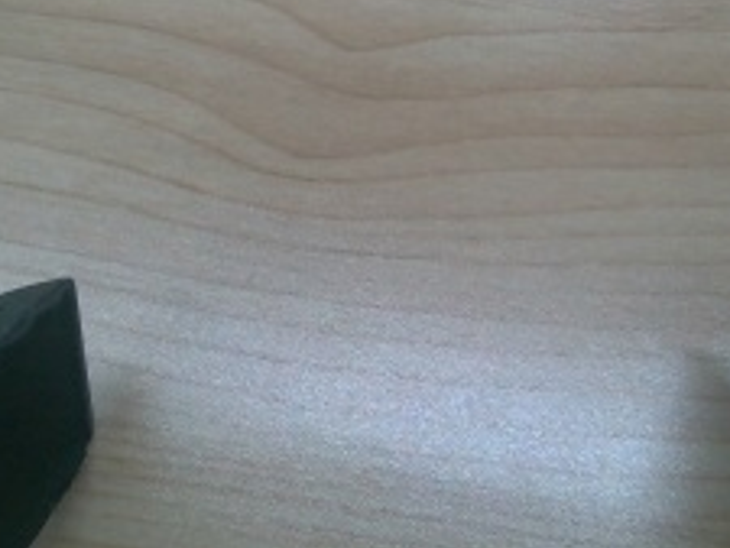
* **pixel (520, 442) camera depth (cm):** 9.7
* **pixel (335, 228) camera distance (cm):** 11.1
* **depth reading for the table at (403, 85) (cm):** 12.4
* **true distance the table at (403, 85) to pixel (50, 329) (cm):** 7.4
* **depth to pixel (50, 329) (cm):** 7.5
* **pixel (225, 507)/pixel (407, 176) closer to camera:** pixel (225, 507)
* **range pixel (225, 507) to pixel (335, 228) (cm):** 4.4
